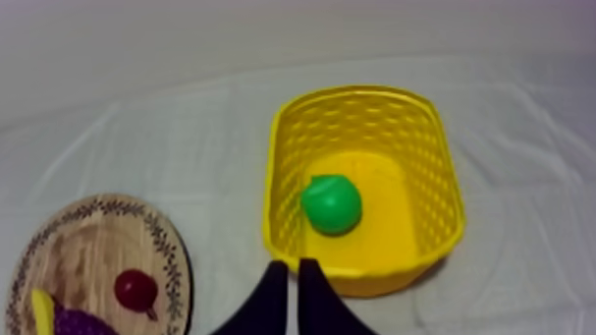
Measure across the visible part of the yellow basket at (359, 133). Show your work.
Real span ~ 17.7 cm
Opposite edges: (265, 191), (459, 191)
Span in the image = 459 - 265 = 194 px
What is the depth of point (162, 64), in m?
0.573
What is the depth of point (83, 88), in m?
0.586
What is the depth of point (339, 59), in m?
0.588
